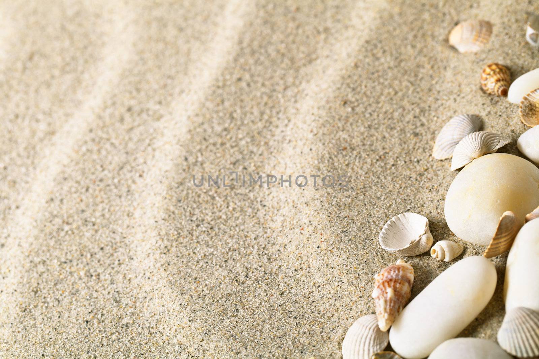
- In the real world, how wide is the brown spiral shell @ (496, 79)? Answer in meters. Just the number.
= 0.02
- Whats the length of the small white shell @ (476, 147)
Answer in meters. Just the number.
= 0.03
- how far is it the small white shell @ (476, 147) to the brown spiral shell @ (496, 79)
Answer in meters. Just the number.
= 0.05
